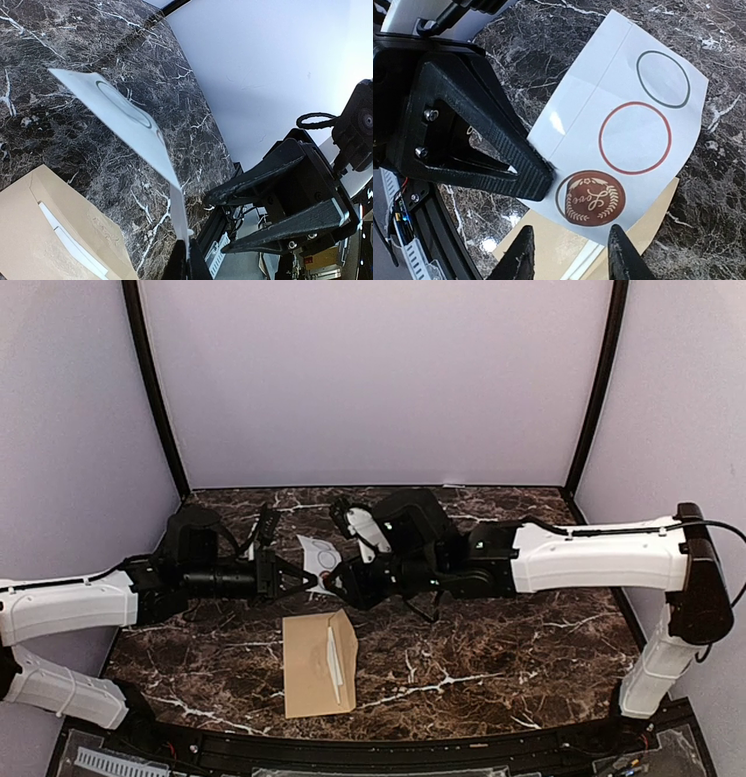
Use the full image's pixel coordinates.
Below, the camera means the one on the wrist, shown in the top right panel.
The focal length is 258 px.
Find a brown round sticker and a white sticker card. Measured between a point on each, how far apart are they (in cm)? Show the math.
Brown round sticker: pixel (593, 199), depth ~ 11.0 cm
White sticker card: pixel (626, 122), depth ~ 10.8 cm
Offset across the image ~ 3.7 cm
Depth offset = 11.0 - 10.8 = 0.2 cm
Straight-line distance = sqrt(offset across the image**2 + depth offset**2) = sqrt(3.7**2 + 0.2**2) = 3.7 cm
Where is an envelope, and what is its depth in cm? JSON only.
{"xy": [555, 255], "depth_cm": 26.3}
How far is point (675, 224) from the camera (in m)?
0.24
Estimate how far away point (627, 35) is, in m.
0.12
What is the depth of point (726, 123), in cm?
27.8
